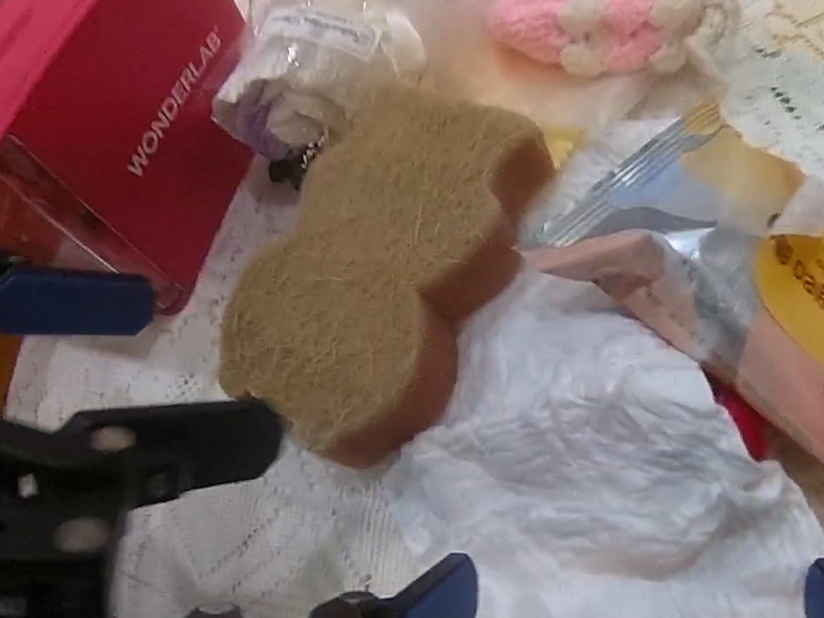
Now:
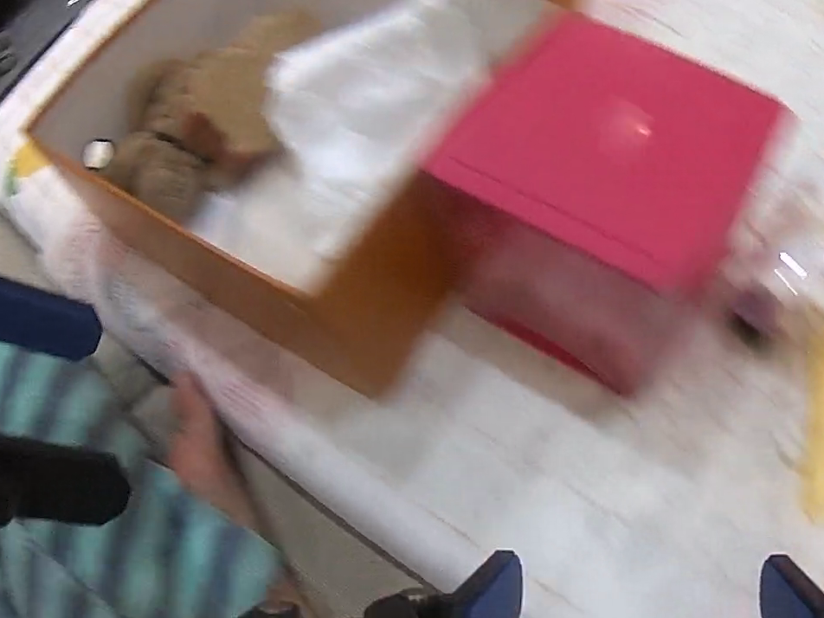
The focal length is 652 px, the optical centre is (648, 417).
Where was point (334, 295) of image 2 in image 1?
out of view
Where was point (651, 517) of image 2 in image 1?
hidden
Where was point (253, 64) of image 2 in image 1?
out of view
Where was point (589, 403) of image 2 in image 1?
[126, 339]
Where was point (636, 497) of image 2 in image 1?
hidden
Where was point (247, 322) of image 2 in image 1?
out of view
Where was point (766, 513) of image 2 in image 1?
hidden
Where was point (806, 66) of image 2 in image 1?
out of view
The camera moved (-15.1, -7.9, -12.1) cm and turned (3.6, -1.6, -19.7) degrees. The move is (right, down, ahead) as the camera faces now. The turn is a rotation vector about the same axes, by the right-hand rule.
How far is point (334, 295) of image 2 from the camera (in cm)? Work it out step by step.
Same point in image 1: out of view, so can't triangulate
Depth ≈ 21.9 cm
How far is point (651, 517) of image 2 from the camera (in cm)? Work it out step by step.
Same point in image 1: hidden, so can't triangulate
Depth ≈ 31.2 cm
